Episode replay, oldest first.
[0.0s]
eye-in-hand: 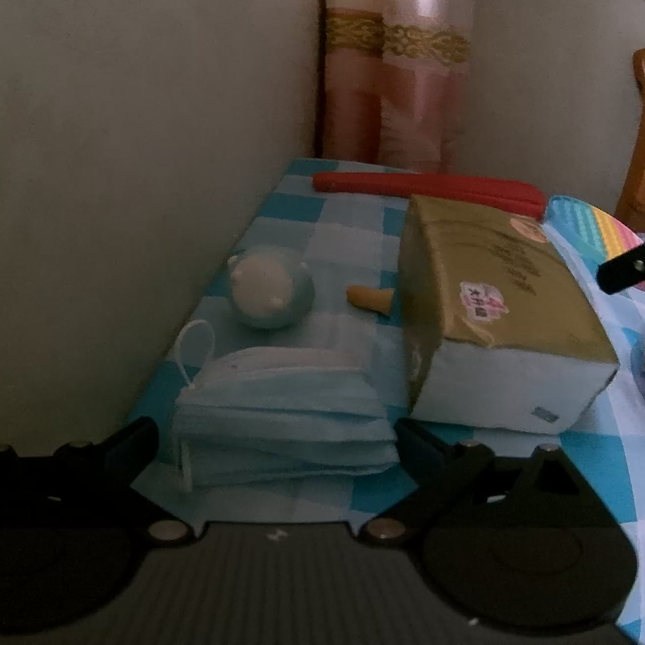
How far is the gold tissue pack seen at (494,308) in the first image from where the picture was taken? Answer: 12.8 cm
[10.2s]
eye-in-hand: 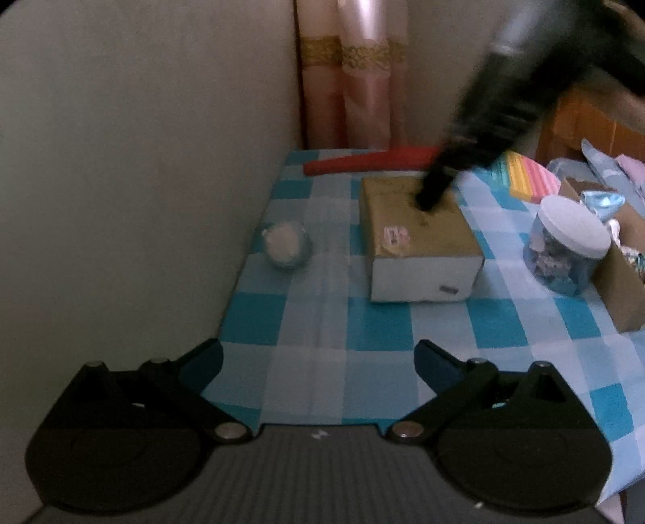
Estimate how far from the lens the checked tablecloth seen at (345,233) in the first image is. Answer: 28.7 cm
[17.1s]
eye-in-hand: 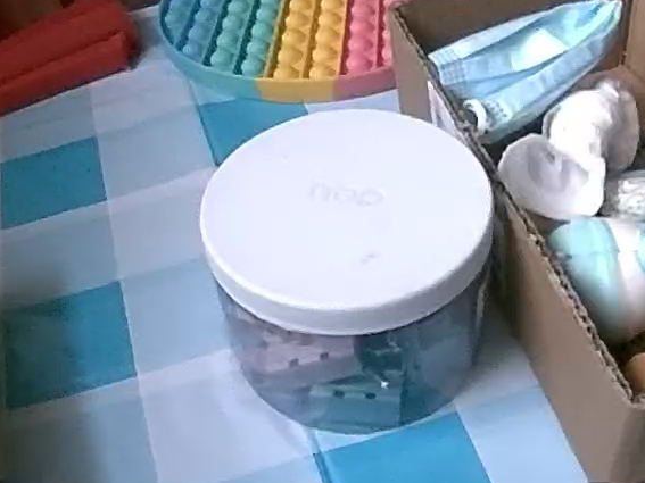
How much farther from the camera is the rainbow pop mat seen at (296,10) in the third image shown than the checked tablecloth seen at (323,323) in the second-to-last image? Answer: 23.5 cm
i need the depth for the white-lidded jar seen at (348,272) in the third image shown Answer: 25.7 cm
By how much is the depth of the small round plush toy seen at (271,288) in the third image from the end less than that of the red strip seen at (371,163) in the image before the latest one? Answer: 26.6 cm
